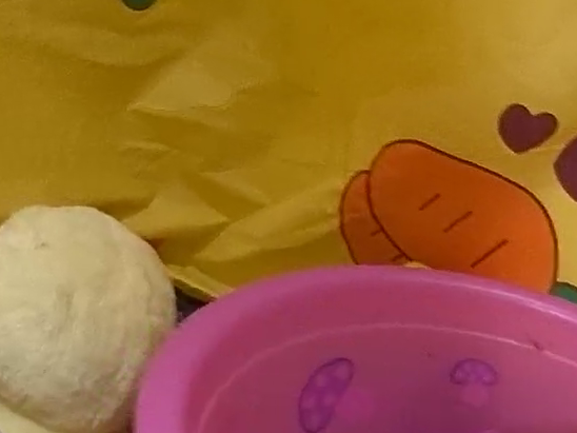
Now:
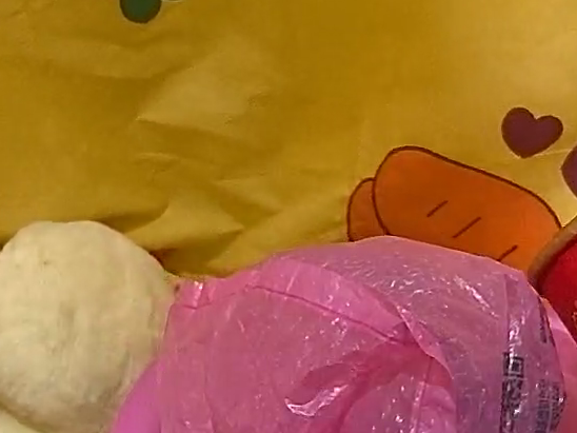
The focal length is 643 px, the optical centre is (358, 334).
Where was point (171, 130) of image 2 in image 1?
[162, 119]
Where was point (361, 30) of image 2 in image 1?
[357, 25]
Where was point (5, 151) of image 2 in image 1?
out of view
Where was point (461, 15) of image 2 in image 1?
[460, 13]
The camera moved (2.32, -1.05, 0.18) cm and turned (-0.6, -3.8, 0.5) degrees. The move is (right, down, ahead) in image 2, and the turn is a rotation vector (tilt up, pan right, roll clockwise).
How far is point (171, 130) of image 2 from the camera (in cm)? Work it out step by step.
In image 1: (162, 119)
Lens distortion: too large to triangulate
Depth by eye ≈ 45.9 cm
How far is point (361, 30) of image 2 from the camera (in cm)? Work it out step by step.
In image 1: (357, 25)
Lens distortion: too large to triangulate
Depth by eye ≈ 41.4 cm
